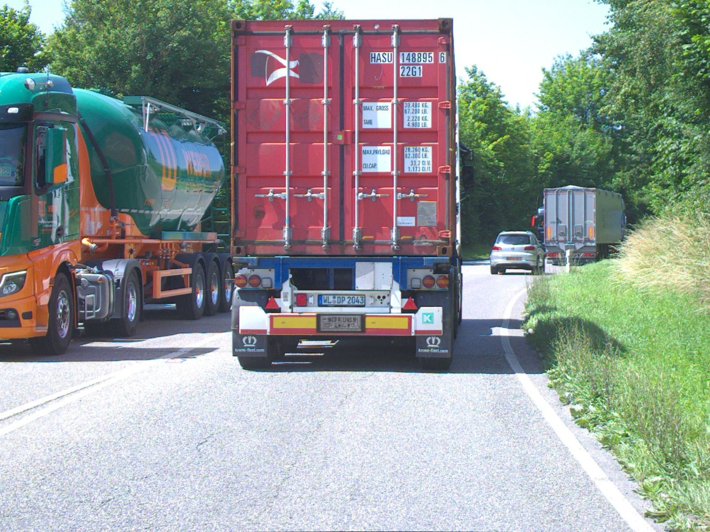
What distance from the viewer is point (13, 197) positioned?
18.8 metres

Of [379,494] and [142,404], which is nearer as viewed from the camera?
[379,494]

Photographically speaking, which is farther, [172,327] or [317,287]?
[172,327]

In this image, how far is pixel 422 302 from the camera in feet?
52.1

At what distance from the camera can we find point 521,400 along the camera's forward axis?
13.8 meters

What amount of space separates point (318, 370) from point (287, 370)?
342 mm

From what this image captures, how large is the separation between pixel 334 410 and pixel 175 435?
1.92 meters

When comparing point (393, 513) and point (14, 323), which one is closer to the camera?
point (393, 513)

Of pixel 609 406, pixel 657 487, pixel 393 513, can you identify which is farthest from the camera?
pixel 609 406

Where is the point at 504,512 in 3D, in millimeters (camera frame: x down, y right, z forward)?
(1342, 818, 8329)

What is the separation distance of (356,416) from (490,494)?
369 centimetres

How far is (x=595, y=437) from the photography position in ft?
37.3

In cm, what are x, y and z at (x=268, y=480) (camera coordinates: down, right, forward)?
(129, -52, 923)

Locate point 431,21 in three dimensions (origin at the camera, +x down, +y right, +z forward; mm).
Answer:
(-2528, 795, 15836)

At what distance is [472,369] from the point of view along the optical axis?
1682cm

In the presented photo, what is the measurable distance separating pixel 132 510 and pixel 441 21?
28.4 feet

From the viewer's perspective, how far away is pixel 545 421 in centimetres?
1229

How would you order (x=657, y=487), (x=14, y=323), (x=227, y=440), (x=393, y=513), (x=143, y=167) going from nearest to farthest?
(x=393, y=513), (x=657, y=487), (x=227, y=440), (x=14, y=323), (x=143, y=167)

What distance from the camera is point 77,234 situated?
19.4 meters

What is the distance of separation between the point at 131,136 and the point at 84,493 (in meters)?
15.5

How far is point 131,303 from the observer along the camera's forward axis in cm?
2234

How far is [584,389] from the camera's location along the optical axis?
13752 millimetres

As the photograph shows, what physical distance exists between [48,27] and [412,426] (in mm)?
31163
